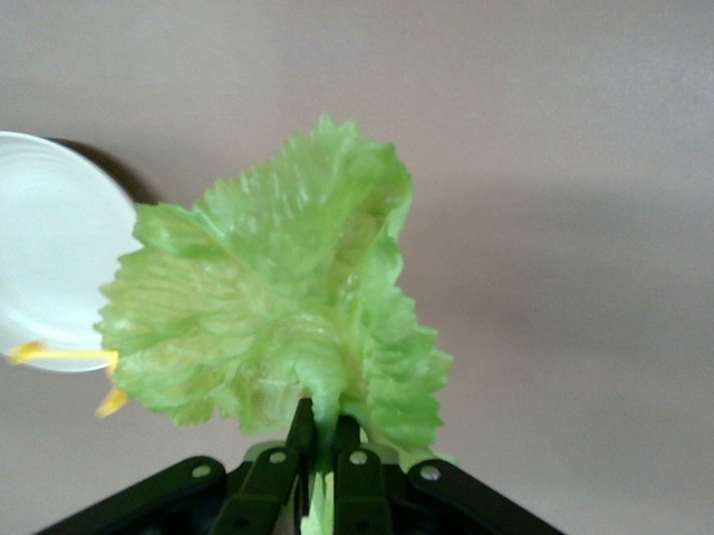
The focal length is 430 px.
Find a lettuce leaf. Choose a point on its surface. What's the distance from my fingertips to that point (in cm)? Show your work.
Where the fingertips would meet: at (331, 426), depth ≈ 16.4 cm
Lettuce leaf: at (257, 301), depth ≈ 15.7 cm
Forward = object depth - fingertip depth = 15.7 - 16.4 = -0.7 cm
Right of the fingertips ≈ -2.7 cm
Down from the fingertips ≈ -4.8 cm
Total distance = √(forward² + right² + down²) = √((-0.7)² + (-2.7)² + (-4.8)²) = 5.6 cm
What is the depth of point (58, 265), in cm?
34.4
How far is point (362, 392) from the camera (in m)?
0.154
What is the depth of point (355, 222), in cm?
15.4
